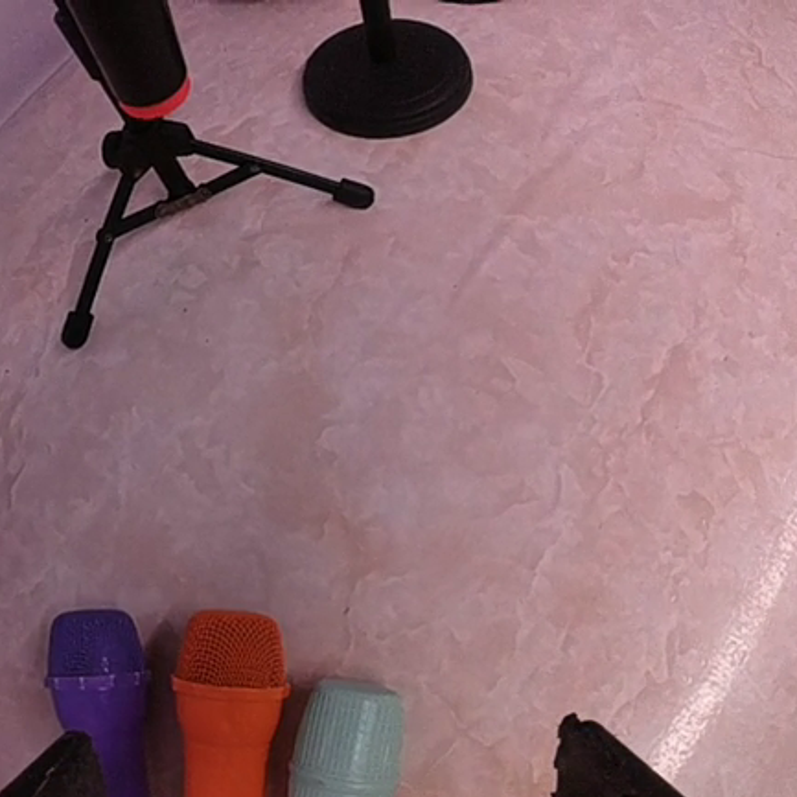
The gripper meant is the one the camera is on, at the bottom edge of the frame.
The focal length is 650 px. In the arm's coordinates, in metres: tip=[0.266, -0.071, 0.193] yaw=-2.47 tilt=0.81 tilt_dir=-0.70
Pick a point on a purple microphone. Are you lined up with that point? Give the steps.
Purple microphone: pixel (96, 718)
Where the gripper would land if lowered straight down: (416, 694)
Gap right in the image ≈ -0.131 m
Gap up in the image ≈ -0.011 m
Image right, in the arm's axes = (cos(yaw), sin(yaw)) = (cos(-2.47), sin(-2.47)) = (-0.783, -0.622)
Image up, in the arm's axes = (-sin(yaw), cos(yaw)) = (0.622, -0.783)
Move = gap right × image right + gap up × image up = -0.131 × (-0.783, -0.622) + (-0.011) × (0.622, -0.783) = (0.096, 0.090) m
New position = tip + move = (0.266, -0.071) + (0.096, 0.090) = (0.362, 0.019) m
Distance to move = √(0.096² + 0.090²) = 0.132 m
Lined up (within 0.02 m)? 0.132 ≥ 0.02, so no
